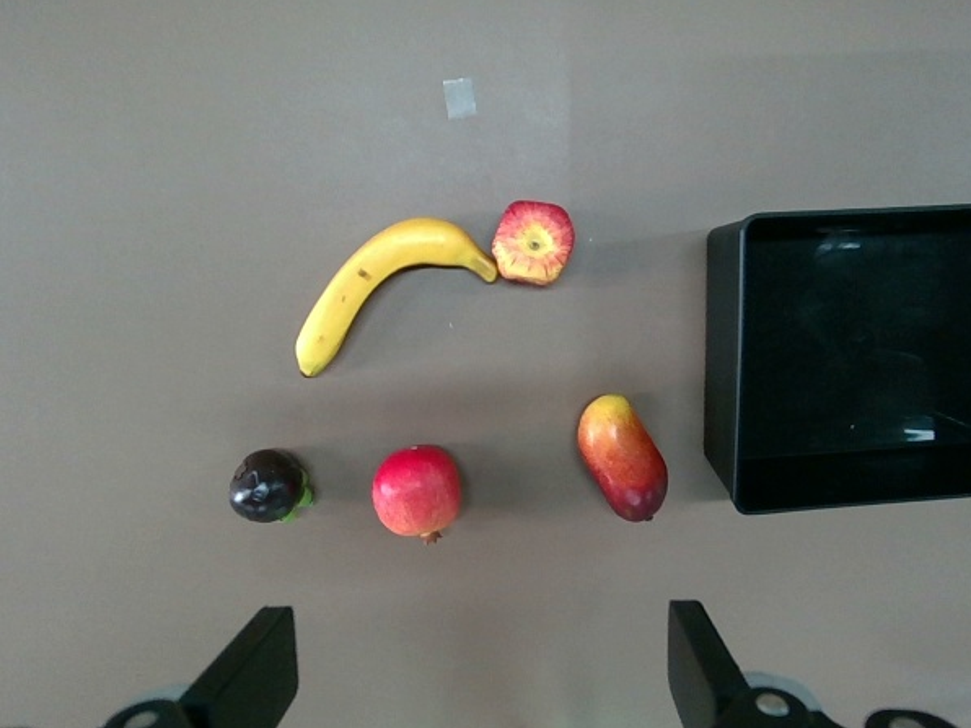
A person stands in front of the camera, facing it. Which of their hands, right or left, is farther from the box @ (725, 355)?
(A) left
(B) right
(B) right
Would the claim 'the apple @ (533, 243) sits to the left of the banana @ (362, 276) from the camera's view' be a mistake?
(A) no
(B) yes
(B) yes
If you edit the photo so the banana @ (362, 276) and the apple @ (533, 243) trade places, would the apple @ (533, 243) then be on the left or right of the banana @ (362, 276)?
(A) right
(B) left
(B) left
